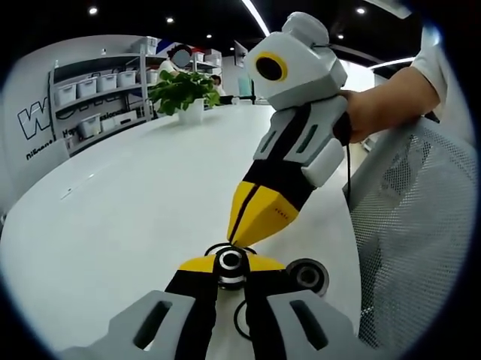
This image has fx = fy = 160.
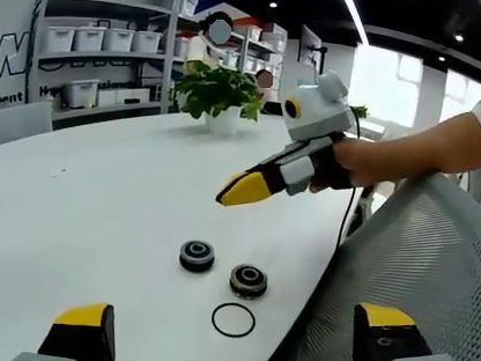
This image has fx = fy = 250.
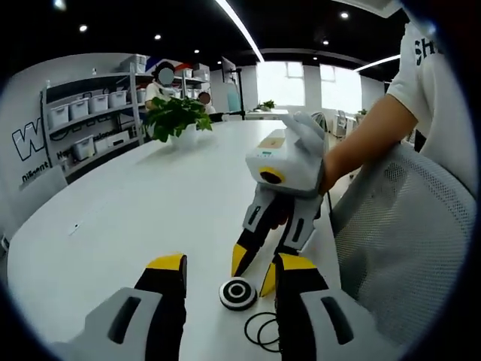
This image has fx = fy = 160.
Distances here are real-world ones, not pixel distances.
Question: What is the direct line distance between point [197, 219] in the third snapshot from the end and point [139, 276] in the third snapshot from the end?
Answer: The actual distance between point [197, 219] in the third snapshot from the end and point [139, 276] in the third snapshot from the end is close to 10.2 cm.

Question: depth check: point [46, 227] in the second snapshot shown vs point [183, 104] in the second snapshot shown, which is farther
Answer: Of the two, point [46, 227] in the second snapshot shown and point [183, 104] in the second snapshot shown, the farther is point [183, 104] in the second snapshot shown.

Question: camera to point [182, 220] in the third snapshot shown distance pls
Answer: Relative to the camera, point [182, 220] in the third snapshot shown sits at a depth of 29.6 cm.

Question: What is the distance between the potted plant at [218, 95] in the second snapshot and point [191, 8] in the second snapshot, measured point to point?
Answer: The real-world distance between the potted plant at [218, 95] in the second snapshot and point [191, 8] in the second snapshot is approximately 245.2 cm.

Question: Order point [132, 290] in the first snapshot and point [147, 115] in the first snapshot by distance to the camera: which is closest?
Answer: Checking point [132, 290] in the first snapshot against point [147, 115] in the first snapshot, the one with less depth is point [132, 290] in the first snapshot.

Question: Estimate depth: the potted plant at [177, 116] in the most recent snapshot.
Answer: The camera sees the potted plant at [177, 116] in the most recent snapshot at a depth of 68.3 cm.

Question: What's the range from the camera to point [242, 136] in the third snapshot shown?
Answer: The camera sees point [242, 136] in the third snapshot shown at a depth of 95.2 cm.

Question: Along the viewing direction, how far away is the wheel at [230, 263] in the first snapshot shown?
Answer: In camera coordinates, the wheel at [230, 263] in the first snapshot shown has a depth of 12.4 cm.

